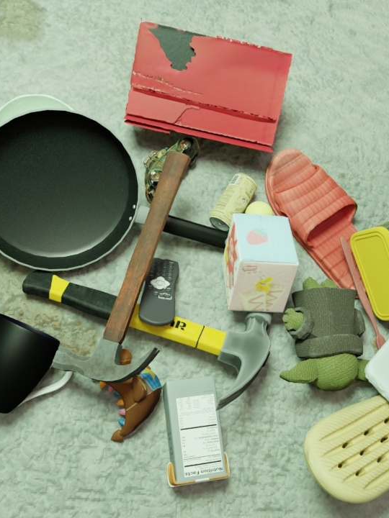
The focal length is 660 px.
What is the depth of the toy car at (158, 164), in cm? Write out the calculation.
Endpoints: (145, 188), (198, 141)
Physical span ≈ 10.0 cm
Span in pixels = √((198 - 145)² + (188 - 141)²) = 71 px
Depth = focal length · physical span / span in pixels = 660 · 10.0 / 71 = 93.0 cm
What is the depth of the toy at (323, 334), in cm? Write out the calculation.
Endpoints: (327, 279), (327, 391)
Physical span ≈ 15.0 cm
Span in pixels = 391 - 279 = 112 px
Depth = focal length · physical span / span in pixels = 660 · 15.0 / 112 = 88.4 cm
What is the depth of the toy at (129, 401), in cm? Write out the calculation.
Endpoints: (155, 374), (111, 440)
Physical span ≈ 9.9 cm
Span in pixels = √((155 - 111)² + (440 - 374)²) = 79 px
Depth = focal length · physical span / span in pixels = 660 · 9.9 / 79 = 82.7 cm
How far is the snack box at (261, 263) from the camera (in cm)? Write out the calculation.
Endpoints: (259, 214), (259, 312)
Physical span ≈ 12.8 cm
Span in pixels = 312 - 214 = 98 px
Depth = focal length · physical span / span in pixels = 660 · 12.8 / 98 = 86.2 cm
